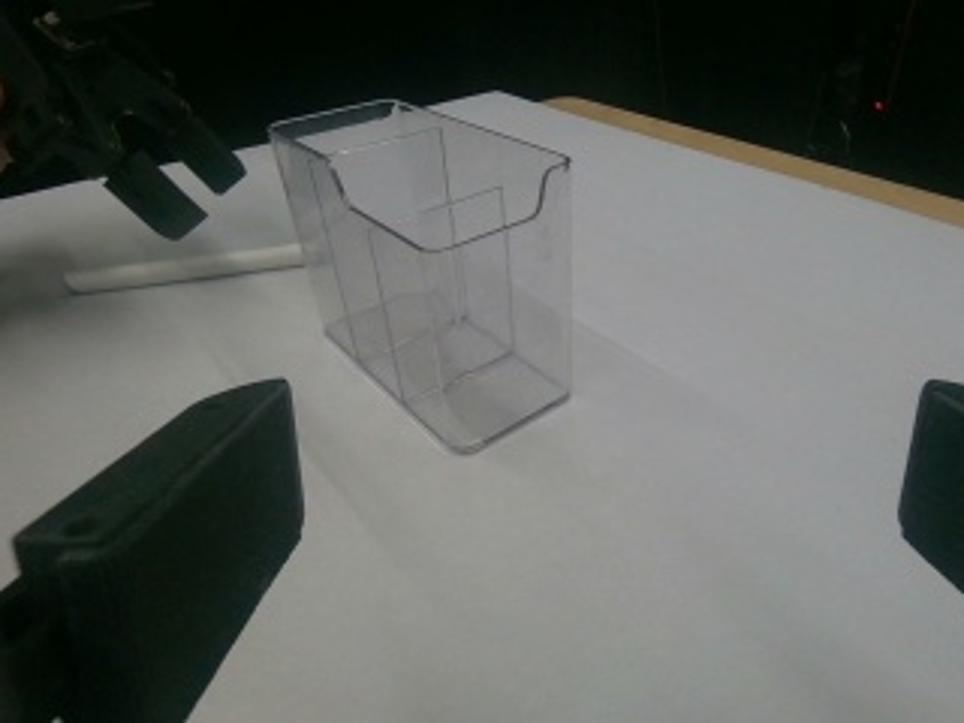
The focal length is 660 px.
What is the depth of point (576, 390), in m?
0.286
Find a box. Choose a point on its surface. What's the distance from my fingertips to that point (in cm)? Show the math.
Where the fingertips would meet: at (581, 399), depth ≈ 11.2 cm
Box: at (429, 200), depth ≈ 28.9 cm
Forward = object depth - fingertip depth = 28.9 - 11.2 = 17.7 cm
Right of the fingertips ≈ -5.3 cm
Down from the fingertips ≈ -7.7 cm
Straight-line distance = √(forward² + right² + down²) = √(17.7² + (-5.3)² + (-7.7)²) = 20.0 cm
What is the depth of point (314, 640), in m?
0.190
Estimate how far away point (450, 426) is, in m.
0.244
